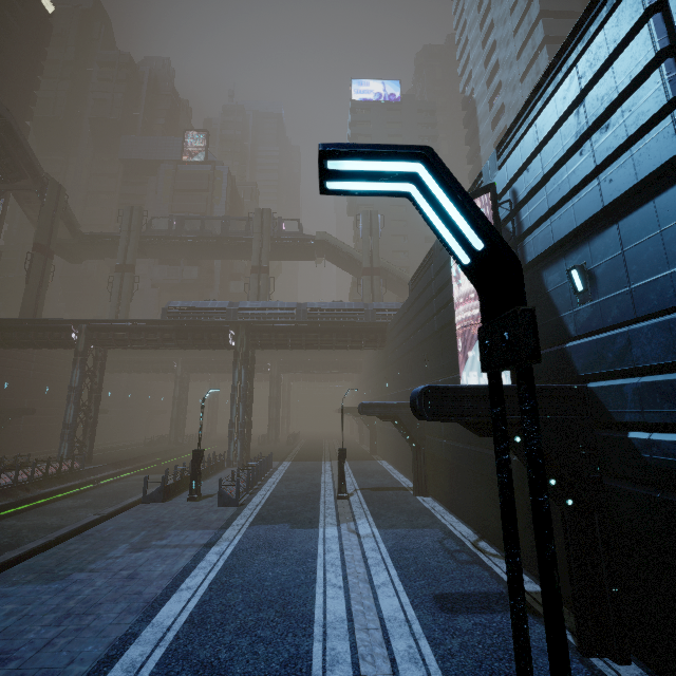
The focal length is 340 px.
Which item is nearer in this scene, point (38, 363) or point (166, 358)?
point (38, 363)

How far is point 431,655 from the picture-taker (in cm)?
626

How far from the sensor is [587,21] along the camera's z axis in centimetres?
759

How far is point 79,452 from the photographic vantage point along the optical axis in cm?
2848

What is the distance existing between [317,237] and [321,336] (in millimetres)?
20957

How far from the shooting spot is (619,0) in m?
6.83

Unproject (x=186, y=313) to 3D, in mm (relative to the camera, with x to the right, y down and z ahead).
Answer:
(-13194, -2161, 29422)

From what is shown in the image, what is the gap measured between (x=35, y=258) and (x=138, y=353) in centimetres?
1475

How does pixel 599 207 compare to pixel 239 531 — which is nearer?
pixel 599 207

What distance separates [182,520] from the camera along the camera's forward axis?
46.5 feet

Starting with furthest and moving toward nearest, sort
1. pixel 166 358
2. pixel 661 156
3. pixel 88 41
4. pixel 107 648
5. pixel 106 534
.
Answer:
pixel 88 41
pixel 166 358
pixel 106 534
pixel 107 648
pixel 661 156

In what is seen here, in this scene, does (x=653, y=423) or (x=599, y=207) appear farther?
(x=599, y=207)

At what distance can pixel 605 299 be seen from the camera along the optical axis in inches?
271

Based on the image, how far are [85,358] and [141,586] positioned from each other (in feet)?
87.2

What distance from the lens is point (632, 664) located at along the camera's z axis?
237 inches

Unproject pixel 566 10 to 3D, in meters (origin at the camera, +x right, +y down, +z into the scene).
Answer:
(21.23, -30.44, 31.38)

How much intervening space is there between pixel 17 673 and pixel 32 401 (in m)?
44.5

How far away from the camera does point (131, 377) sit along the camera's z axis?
58906 millimetres

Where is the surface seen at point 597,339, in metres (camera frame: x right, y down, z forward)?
(5.24, 0.03, 6.83)

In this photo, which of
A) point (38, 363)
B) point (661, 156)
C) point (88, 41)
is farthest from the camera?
point (88, 41)

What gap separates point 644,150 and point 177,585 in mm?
13864

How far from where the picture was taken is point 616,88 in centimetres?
641

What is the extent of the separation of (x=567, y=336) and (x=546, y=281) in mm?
1618
